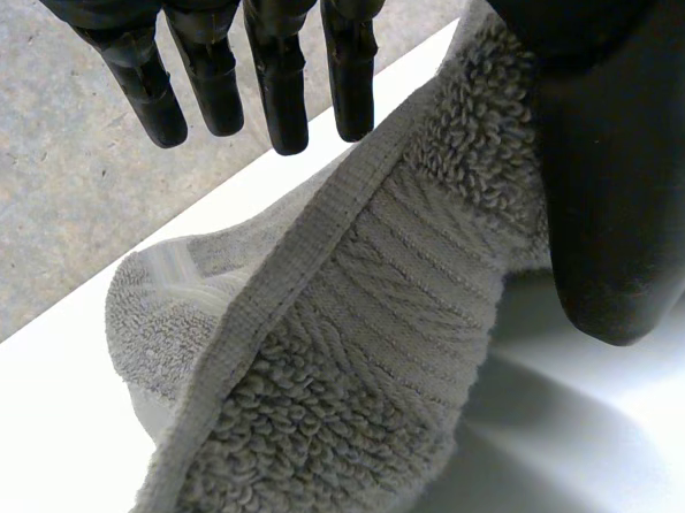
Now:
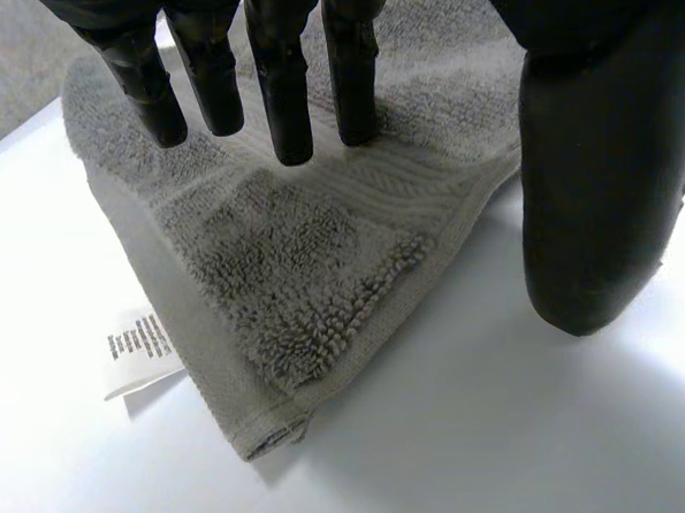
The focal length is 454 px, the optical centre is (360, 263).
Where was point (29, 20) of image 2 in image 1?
[95, 197]
